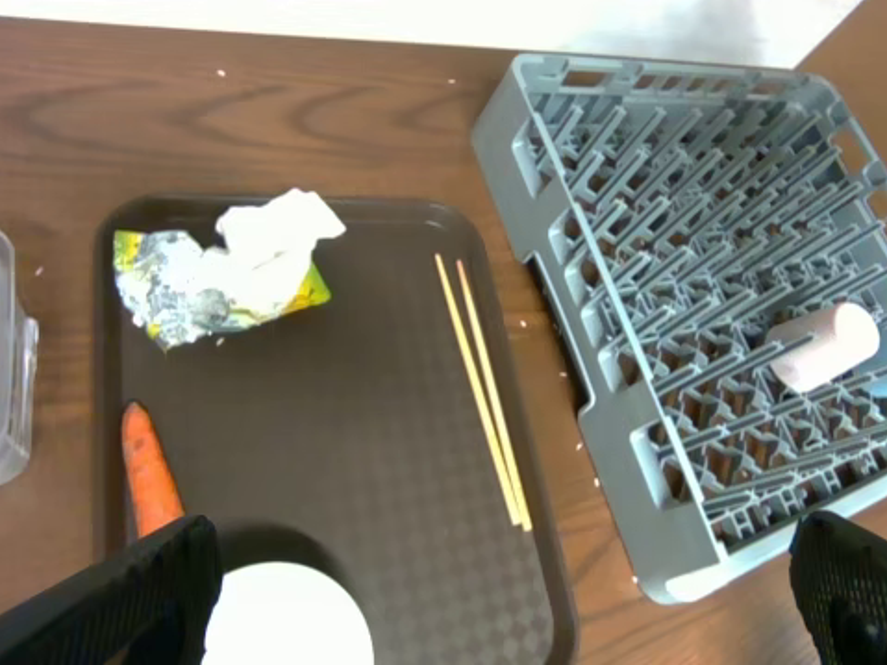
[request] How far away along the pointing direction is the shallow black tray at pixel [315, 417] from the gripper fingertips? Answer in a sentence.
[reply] Moving straight along its axis, the tool tip reaches the level of the shallow black tray after 299mm.
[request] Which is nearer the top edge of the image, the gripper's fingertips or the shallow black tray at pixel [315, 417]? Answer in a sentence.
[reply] The shallow black tray at pixel [315, 417] is nearer the top of the image than the gripper's fingertips.
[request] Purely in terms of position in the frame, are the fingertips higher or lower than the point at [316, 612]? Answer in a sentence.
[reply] In the frame, the fingertips appear higher than the point at [316, 612].
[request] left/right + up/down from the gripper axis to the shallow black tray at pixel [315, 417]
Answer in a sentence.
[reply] The alignment correction needed for the shallow black tray at pixel [315, 417] in the gripper frame is 142mm to the left and 179mm down.
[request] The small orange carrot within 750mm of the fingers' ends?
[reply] yes
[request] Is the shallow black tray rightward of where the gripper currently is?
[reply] no
